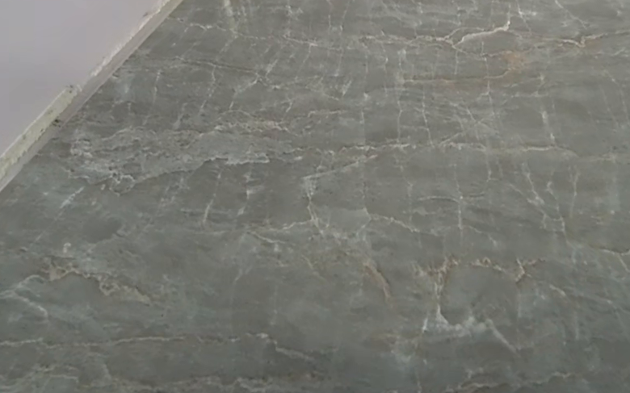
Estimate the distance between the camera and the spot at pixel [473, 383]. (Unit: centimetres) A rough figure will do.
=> around 20 cm
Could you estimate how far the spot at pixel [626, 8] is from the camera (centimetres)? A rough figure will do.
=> around 32 cm
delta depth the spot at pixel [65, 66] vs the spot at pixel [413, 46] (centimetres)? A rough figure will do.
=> around 7 cm
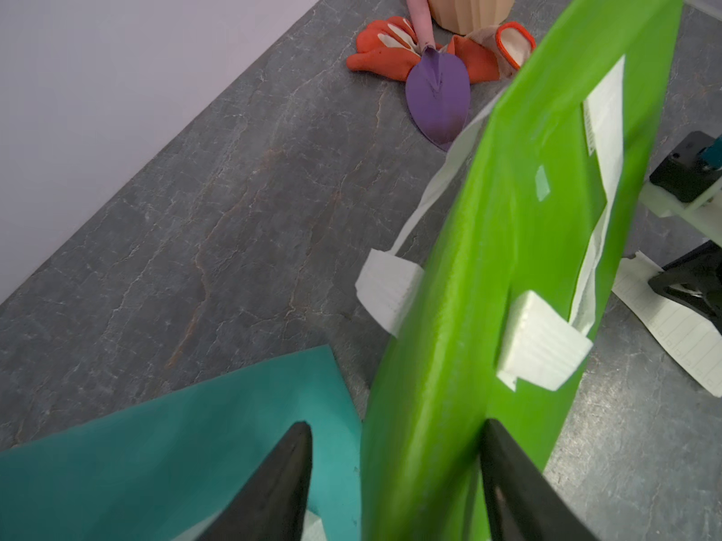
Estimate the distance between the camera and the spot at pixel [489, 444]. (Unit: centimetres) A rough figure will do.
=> around 8 cm
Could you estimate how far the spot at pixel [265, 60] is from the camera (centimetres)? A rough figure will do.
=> around 40 cm
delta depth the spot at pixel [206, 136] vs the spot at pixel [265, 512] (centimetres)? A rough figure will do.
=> around 32 cm
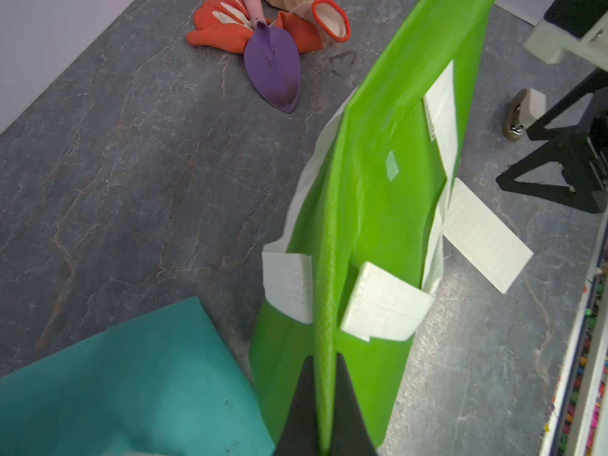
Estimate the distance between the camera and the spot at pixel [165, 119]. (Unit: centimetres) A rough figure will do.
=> around 33 cm
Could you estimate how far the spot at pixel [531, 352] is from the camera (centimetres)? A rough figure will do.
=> around 29 cm
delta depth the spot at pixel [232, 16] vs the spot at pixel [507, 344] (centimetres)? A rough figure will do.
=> around 5 cm
